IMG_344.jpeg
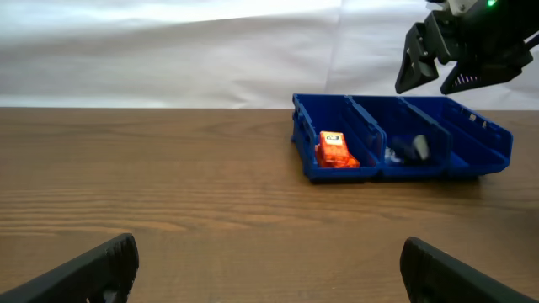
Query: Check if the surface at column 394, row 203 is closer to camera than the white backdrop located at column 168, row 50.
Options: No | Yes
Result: Yes
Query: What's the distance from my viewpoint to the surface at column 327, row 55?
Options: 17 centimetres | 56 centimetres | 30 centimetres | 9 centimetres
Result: 56 centimetres
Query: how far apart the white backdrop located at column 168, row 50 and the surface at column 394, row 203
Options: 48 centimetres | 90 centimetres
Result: 48 centimetres
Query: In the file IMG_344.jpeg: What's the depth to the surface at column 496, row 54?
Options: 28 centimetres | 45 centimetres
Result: 28 centimetres
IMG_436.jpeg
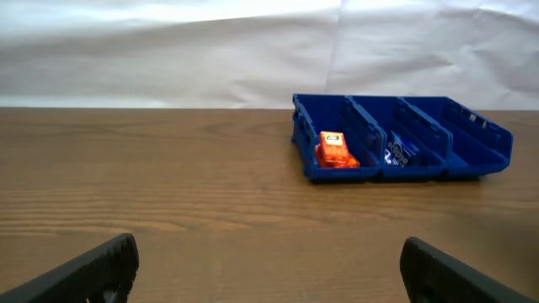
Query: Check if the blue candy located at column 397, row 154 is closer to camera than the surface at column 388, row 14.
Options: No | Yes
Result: Yes
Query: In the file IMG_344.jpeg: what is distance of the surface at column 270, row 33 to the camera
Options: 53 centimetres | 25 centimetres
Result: 53 centimetres
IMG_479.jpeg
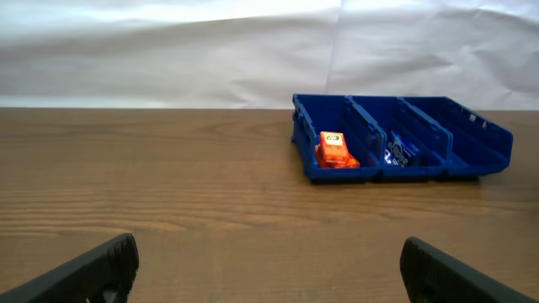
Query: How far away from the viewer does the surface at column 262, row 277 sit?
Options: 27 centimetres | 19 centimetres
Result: 27 centimetres
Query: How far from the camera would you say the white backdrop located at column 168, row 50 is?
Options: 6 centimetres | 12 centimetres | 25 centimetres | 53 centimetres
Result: 53 centimetres
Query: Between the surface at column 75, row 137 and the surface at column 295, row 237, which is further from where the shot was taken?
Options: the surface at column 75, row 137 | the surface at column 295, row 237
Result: the surface at column 75, row 137
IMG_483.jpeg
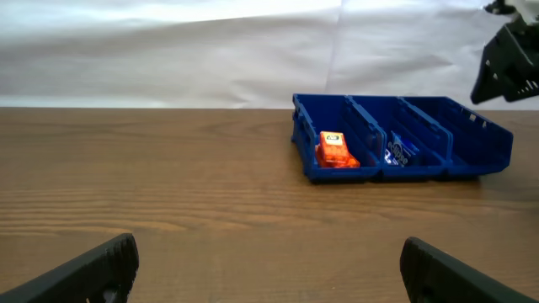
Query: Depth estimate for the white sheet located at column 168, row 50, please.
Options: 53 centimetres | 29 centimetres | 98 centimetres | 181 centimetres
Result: 53 centimetres
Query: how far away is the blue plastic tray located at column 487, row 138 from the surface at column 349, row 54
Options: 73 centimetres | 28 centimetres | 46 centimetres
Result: 28 centimetres
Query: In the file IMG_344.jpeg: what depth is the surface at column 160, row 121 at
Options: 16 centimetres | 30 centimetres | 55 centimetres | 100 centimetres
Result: 55 centimetres
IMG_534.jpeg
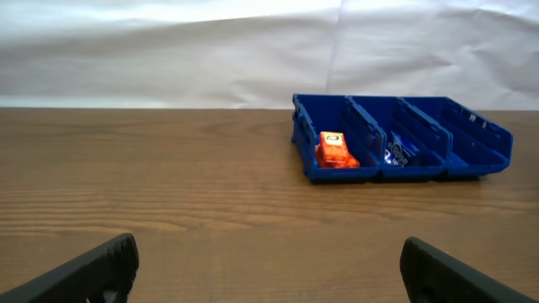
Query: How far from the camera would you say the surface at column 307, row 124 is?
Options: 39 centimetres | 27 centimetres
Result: 39 centimetres
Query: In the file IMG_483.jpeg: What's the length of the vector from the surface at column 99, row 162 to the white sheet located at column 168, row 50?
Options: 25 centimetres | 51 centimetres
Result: 25 centimetres
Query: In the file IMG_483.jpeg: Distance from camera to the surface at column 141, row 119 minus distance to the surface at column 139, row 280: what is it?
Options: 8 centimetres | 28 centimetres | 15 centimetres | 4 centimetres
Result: 28 centimetres
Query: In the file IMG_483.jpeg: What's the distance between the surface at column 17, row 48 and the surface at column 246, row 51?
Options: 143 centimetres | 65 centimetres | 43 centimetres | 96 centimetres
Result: 43 centimetres
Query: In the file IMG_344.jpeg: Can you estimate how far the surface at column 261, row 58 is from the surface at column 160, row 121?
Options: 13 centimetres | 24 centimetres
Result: 24 centimetres
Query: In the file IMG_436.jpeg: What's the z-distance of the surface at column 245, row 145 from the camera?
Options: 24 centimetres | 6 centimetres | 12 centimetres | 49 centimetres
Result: 49 centimetres
